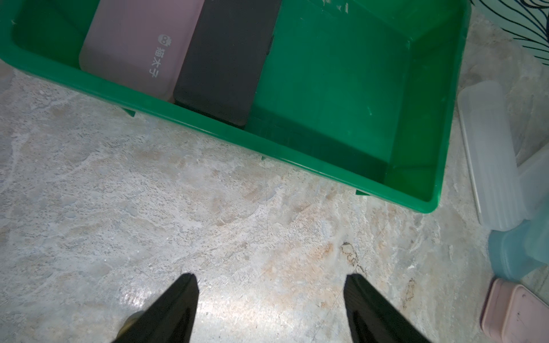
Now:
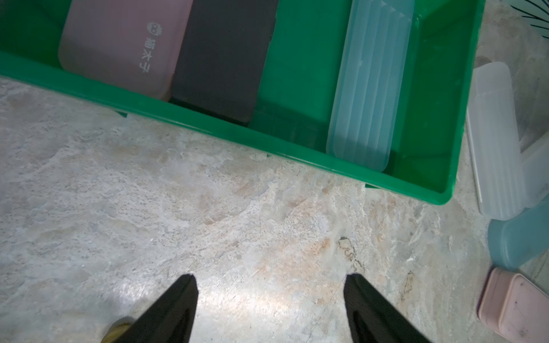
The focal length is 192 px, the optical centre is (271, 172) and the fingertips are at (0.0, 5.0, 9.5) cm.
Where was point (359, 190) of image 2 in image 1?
[361, 197]
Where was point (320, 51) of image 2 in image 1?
[317, 68]
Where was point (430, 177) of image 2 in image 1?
[417, 186]
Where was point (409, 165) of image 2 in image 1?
[399, 175]
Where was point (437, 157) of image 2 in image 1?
[424, 168]
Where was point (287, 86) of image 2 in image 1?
[289, 99]
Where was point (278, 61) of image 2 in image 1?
[280, 76]
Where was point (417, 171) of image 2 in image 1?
[406, 180]
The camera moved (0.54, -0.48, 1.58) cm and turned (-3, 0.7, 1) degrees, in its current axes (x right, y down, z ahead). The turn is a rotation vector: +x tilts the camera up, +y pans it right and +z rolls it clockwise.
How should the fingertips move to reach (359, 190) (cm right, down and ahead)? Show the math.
Same point in image 1: (361, 197)
Lens distortion: small
With the camera's turn undone = (361, 197) rotated by (3, -0.7, -1) degrees = (358, 185)
Parallax in y = 185 - 190 = -5 px, too small to triangulate
Depth by eye ≈ 23.6 cm
Right of the camera ≈ 10.8 cm
Down from the camera ≈ 2.0 cm
Offset = (right, down, depth) - fingertips = (10.8, 2.0, 23.6) - (0.0, 5.0, 9.5) = (10.8, -3.0, 14.1) cm
Between the fingers? no
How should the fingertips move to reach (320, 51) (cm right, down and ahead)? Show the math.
Same point in image 1: (317, 68)
Lens distortion: small
With the camera's turn undone = (317, 68) rotated by (3, -0.7, -1) degrees = (314, 54)
Parallax in x = 314 - 320 = -6 px, too small to triangulate
Depth by eye ≈ 21.5 cm
Right of the camera ≈ 5.4 cm
Down from the camera ≈ -12.8 cm
Offset = (right, down, depth) - fingertips = (5.4, -12.8, 21.5) - (0.0, 5.0, 9.5) = (5.4, -17.8, 12.0) cm
Between the fingers? no
